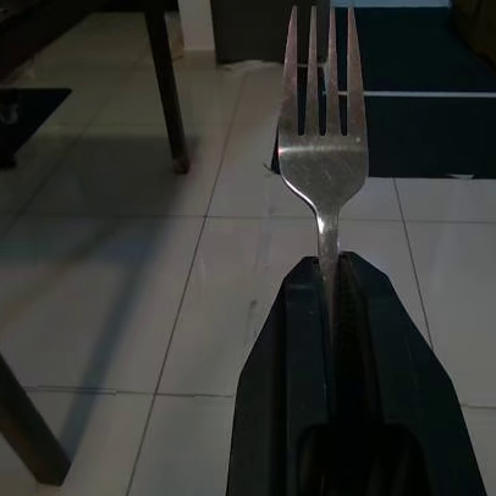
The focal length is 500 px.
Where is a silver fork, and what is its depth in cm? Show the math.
Location: (323, 165)
Opposite edges: (280, 170), (367, 170)
Span in the image = 367 − 280 = 87 px
Actual span ≈ 2.1 cm
Distance from the camera = focal length × actual span / span in the image = 500 × 2.1 / 87 = 12.1 cm
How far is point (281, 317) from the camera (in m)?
0.085
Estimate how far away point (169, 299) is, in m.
1.120
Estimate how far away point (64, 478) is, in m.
0.825
